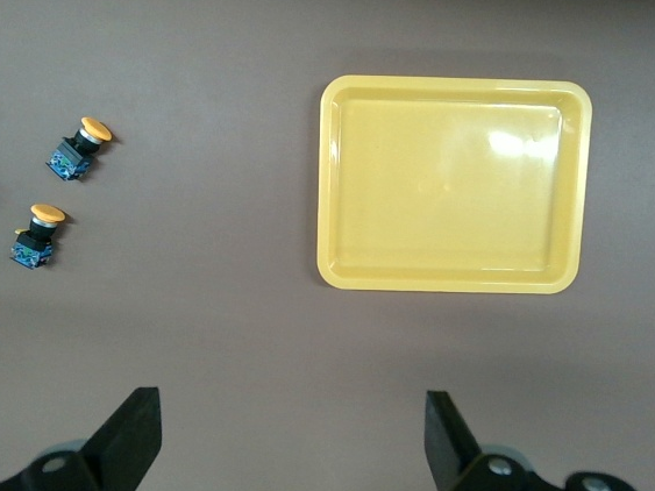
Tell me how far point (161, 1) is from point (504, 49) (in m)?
0.438

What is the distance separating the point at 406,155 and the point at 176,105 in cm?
30.4

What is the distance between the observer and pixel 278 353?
2.019 ft

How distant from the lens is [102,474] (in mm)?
114

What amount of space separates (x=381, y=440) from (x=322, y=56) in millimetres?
522

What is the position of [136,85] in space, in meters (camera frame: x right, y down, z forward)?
(-0.246, -0.206, 0.572)

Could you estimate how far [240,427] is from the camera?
0.630 metres

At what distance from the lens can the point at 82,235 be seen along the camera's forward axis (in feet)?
1.961

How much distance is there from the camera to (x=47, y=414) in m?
0.630

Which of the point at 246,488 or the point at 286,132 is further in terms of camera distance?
the point at 246,488

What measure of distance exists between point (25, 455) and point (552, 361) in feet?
2.455

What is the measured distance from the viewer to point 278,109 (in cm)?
57.4

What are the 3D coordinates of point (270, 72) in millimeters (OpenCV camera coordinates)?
(-73, -220, 568)

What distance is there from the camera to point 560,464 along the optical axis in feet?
2.078

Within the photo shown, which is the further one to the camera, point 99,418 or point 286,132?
point 99,418

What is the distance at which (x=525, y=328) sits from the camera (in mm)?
608

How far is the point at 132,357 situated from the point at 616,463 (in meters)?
0.690

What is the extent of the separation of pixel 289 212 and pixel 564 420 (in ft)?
1.564

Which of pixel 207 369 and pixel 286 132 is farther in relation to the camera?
pixel 207 369

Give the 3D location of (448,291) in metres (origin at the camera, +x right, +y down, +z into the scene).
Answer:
(0.161, 0.061, 0.602)

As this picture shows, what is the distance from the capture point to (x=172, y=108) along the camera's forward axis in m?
0.575
